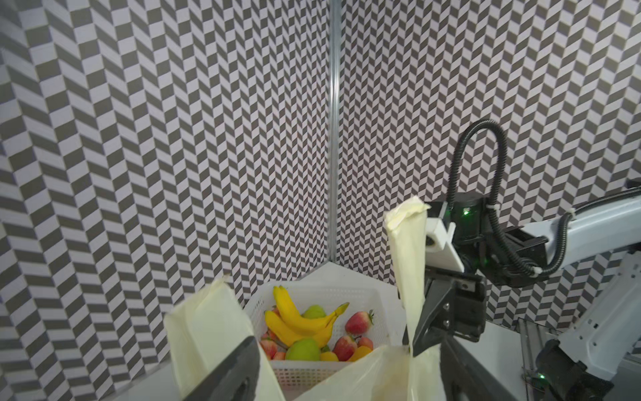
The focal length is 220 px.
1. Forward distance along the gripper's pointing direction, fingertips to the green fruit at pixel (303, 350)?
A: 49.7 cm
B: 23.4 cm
B
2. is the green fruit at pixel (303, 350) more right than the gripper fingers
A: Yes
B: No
B
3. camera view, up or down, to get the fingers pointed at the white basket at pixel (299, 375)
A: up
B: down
B
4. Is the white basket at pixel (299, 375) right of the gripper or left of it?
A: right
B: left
B
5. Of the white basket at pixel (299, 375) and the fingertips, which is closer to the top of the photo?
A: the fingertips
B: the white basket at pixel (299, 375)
A
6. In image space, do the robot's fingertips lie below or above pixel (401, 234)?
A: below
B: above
A
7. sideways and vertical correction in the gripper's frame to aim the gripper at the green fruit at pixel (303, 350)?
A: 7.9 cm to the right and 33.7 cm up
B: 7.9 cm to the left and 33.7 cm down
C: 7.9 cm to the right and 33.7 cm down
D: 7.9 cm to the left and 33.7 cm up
B
